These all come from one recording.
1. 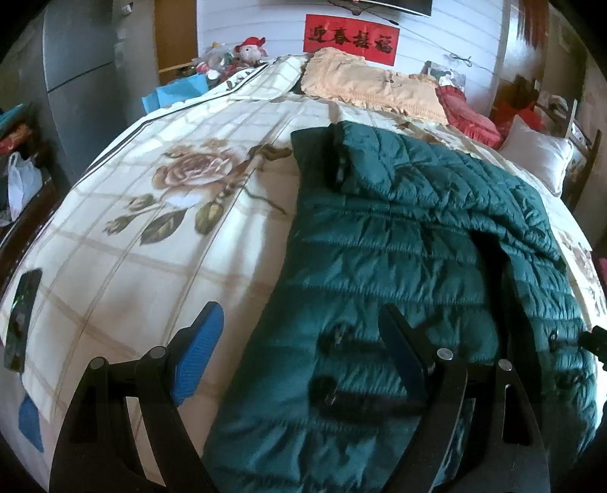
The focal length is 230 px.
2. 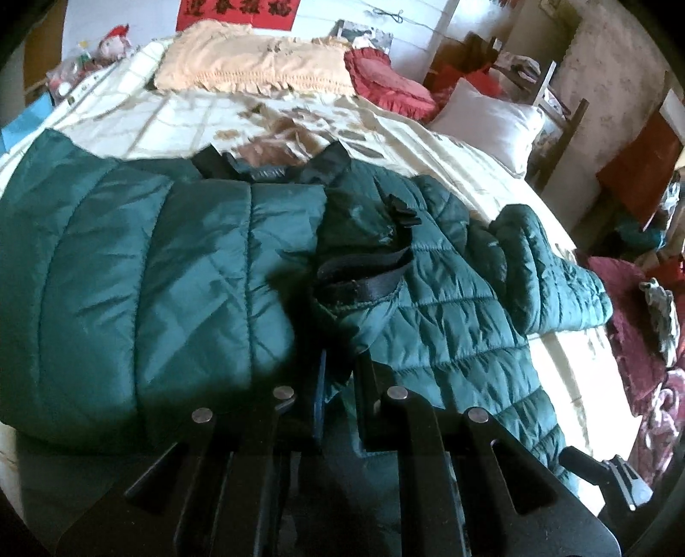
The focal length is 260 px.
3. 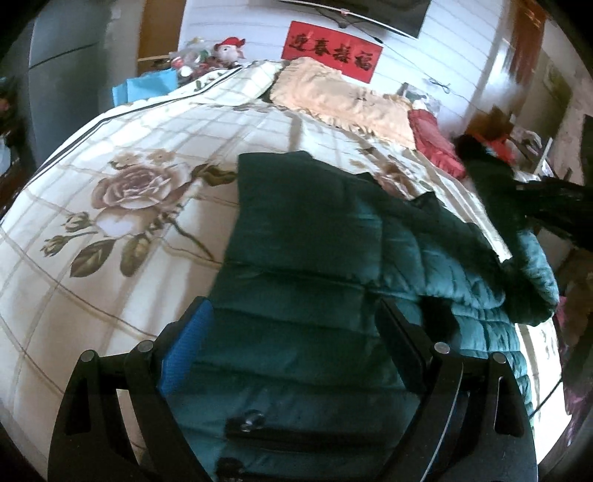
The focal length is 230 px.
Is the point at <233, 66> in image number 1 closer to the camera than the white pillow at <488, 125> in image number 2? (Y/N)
N
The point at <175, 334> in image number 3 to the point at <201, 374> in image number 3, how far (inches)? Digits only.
3.0
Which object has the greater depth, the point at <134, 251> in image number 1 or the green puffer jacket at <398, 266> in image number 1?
point at <134, 251> in image number 1
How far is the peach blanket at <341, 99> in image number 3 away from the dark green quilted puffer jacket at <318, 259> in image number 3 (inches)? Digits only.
34.3
